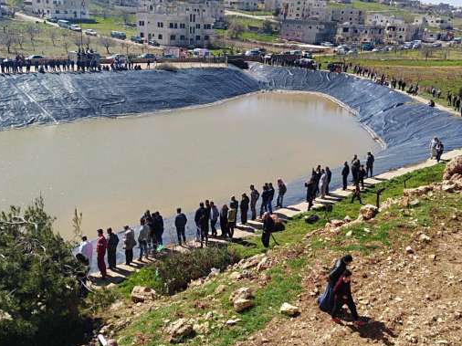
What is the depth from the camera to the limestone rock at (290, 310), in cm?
906.2
